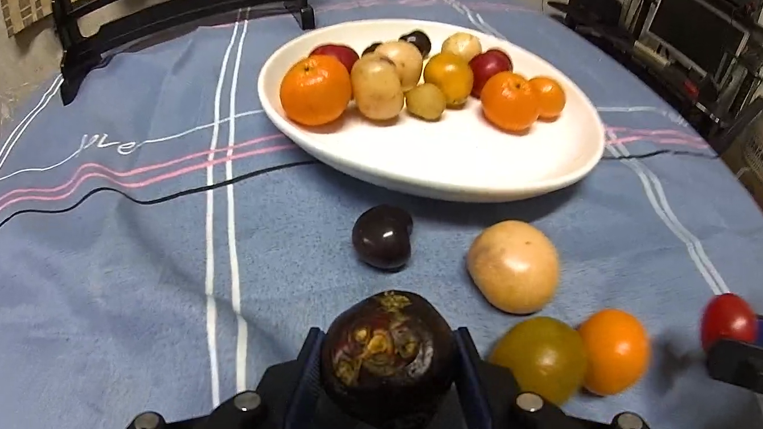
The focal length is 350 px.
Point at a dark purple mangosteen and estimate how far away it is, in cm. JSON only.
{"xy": [388, 363], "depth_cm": 10.1}
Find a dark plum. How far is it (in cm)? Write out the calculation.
Location: (382, 245)
Endpoints: (379, 270), (384, 204)
Apparent span = √((384 - 379)² + (270 - 204)²) = 66 px
Actual span ≈ 3.2 cm
Depth = focal length × actual span / apparent span = 350 × 3.2 / 66 = 17.0 cm
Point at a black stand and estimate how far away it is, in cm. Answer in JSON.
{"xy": [177, 8], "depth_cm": 32.9}
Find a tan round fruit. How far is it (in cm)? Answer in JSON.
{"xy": [514, 265], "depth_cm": 14.4}
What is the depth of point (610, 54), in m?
0.869
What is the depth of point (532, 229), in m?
0.157
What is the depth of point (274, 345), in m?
0.140
